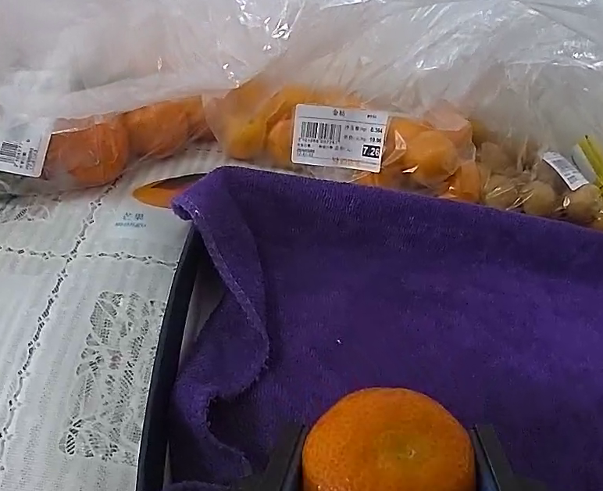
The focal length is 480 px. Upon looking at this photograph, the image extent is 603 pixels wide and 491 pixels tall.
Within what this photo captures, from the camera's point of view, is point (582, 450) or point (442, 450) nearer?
point (442, 450)

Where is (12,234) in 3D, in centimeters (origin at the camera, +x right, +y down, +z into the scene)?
(-15.3, -1.1, 22.0)

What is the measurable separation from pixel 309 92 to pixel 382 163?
0.06 metres

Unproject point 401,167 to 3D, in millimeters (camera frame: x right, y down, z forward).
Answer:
(58, -47, 279)

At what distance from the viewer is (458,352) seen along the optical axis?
19.7 cm

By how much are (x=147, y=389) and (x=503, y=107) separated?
0.25 m

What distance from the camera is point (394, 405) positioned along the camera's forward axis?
0.10m

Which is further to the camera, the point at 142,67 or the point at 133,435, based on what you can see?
the point at 142,67

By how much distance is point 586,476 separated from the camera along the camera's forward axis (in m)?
0.15

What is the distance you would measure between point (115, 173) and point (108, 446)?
0.16 metres

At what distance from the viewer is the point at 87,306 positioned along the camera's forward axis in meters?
0.19

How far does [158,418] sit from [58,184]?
6.77 inches

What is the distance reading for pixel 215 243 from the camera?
0.19 m

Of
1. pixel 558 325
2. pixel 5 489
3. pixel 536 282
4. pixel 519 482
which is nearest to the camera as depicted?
pixel 519 482

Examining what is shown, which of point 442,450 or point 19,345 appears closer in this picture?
point 442,450

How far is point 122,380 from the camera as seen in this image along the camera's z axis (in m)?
0.17

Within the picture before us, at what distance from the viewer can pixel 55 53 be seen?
0.607 ft

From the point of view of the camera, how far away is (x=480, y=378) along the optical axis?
18.7 centimetres

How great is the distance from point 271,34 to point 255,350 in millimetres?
118

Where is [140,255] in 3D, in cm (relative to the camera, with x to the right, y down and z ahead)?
(-7.6, 0.3, 22.0)

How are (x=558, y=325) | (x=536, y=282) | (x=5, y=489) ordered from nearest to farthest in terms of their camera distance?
(x=5, y=489)
(x=558, y=325)
(x=536, y=282)

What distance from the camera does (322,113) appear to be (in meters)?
0.28

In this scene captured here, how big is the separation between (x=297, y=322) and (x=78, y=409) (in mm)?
95
